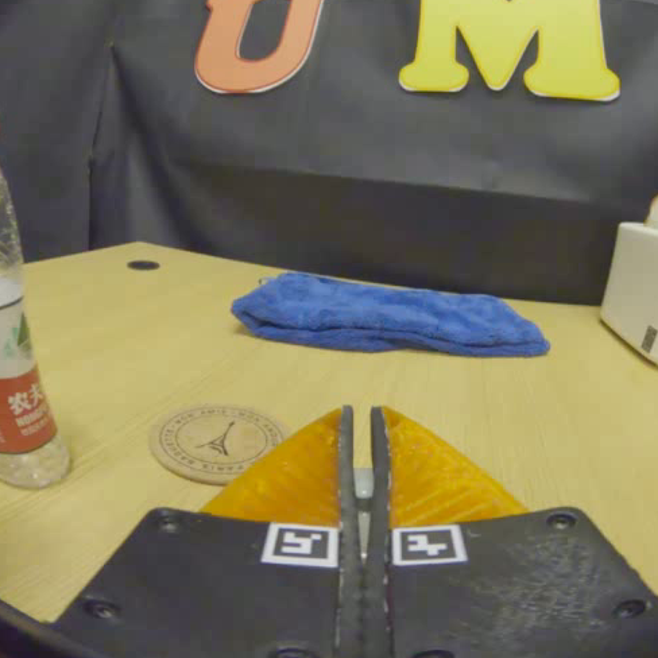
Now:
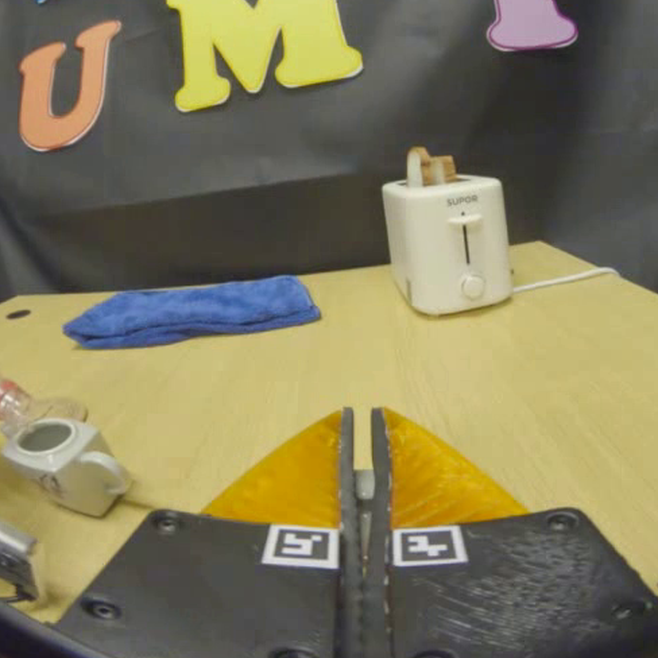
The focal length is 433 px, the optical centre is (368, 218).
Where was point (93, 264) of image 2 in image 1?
[242, 228]
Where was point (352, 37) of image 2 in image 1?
[612, 60]
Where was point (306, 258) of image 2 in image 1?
[500, 280]
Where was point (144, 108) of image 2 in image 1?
[357, 76]
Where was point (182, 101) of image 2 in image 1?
[408, 79]
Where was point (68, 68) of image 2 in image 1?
[268, 13]
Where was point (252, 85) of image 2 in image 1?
[495, 82]
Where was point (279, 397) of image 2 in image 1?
[554, 447]
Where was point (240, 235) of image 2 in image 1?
[441, 239]
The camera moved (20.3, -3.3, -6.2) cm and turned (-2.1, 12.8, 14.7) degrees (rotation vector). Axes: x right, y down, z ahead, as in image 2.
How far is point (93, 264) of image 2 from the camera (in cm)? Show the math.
In image 1: (242, 228)
Lens distortion: too large to triangulate
Estimated depth ≈ 80.8 cm
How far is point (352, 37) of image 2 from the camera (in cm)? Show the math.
In image 1: (612, 60)
Lens distortion: too large to triangulate
Estimated depth ≈ 70.6 cm
